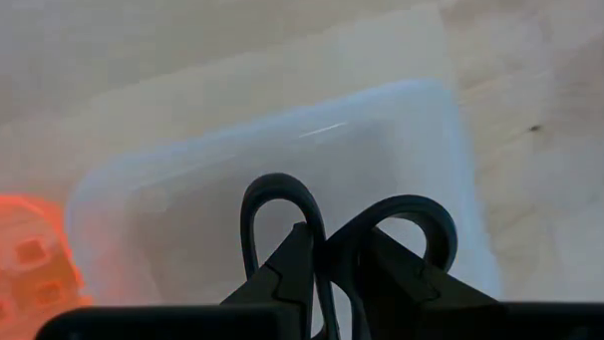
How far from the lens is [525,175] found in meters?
0.19

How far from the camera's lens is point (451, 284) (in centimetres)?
6.5

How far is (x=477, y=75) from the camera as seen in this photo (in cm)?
17.7

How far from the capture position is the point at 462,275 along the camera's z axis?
181 mm

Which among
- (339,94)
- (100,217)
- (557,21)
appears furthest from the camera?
(557,21)

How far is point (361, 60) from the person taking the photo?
0.514 feet

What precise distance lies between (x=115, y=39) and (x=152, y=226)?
0.250 feet

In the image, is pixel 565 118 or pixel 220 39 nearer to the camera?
pixel 220 39

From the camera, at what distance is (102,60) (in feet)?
0.41

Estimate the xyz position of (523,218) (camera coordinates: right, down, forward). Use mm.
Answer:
(134, 29, 192)

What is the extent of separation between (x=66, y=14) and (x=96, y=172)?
0.200 ft

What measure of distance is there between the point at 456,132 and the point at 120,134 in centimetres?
16.4

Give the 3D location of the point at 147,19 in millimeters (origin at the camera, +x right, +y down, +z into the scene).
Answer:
(-62, -61, 130)

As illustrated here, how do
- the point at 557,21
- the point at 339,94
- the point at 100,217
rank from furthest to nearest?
1. the point at 557,21
2. the point at 339,94
3. the point at 100,217

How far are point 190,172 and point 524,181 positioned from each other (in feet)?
0.62

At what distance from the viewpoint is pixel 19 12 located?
11.8 centimetres

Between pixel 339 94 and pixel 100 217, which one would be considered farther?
pixel 339 94

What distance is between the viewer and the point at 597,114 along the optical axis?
0.673 feet

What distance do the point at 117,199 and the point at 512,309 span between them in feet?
0.45

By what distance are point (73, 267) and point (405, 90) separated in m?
0.17

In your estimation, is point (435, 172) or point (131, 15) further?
point (435, 172)

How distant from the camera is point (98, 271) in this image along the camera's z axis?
0.13 m

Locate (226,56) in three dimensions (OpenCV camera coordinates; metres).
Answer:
(-0.032, -0.049, 0.139)
